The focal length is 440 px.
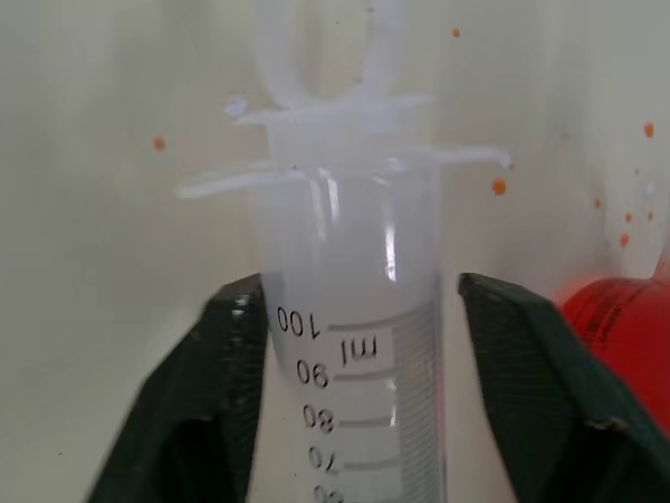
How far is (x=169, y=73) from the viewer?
0.097 metres

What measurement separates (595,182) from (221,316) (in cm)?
17.0

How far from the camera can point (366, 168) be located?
0.083 meters

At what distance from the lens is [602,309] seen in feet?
0.510

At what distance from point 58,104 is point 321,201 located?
0.059m

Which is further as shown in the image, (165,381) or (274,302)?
(274,302)

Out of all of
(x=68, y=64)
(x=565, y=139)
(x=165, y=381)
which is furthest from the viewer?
(x=565, y=139)

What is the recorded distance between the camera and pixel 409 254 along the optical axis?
0.288ft

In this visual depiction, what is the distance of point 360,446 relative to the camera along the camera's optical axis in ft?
0.299

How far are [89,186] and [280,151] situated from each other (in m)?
0.042

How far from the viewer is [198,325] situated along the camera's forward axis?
78 mm

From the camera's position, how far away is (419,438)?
0.310ft

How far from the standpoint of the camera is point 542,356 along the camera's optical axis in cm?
6.8

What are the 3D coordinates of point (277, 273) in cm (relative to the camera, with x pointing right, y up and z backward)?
(-1.2, -0.4, -8.8)

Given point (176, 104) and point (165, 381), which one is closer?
point (165, 381)

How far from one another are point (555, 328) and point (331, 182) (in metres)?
0.046

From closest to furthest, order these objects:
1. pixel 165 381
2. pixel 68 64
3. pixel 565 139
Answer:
pixel 165 381 → pixel 68 64 → pixel 565 139

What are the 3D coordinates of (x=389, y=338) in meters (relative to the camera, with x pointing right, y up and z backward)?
(0.011, -0.017, -0.086)

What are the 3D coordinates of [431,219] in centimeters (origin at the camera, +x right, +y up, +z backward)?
(2.0, 0.7, -9.1)

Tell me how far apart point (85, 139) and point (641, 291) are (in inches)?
7.03

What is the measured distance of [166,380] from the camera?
6.6 cm

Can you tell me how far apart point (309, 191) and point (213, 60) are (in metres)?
0.043
